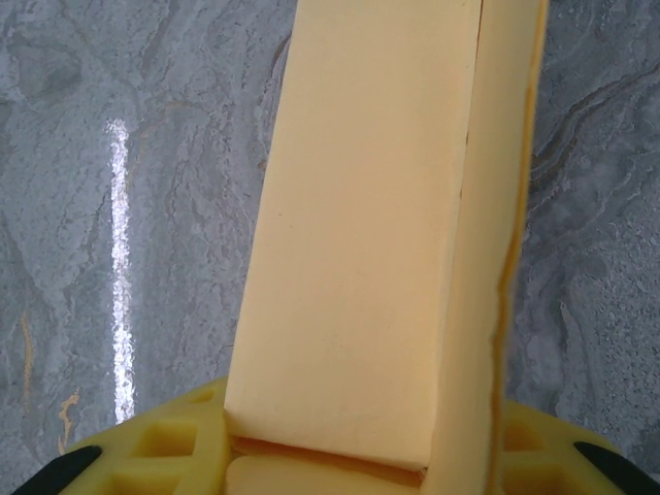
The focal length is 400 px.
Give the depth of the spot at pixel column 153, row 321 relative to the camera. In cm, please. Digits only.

17.2

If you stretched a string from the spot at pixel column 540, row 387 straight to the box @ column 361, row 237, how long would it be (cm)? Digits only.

14.8

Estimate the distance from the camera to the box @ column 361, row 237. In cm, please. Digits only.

7.4

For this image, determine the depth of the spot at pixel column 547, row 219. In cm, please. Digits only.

18.8

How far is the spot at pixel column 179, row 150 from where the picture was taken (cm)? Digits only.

18.3

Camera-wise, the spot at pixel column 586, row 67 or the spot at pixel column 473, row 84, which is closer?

spot at pixel column 473, row 84

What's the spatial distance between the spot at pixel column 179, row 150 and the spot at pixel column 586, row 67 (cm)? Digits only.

20.3

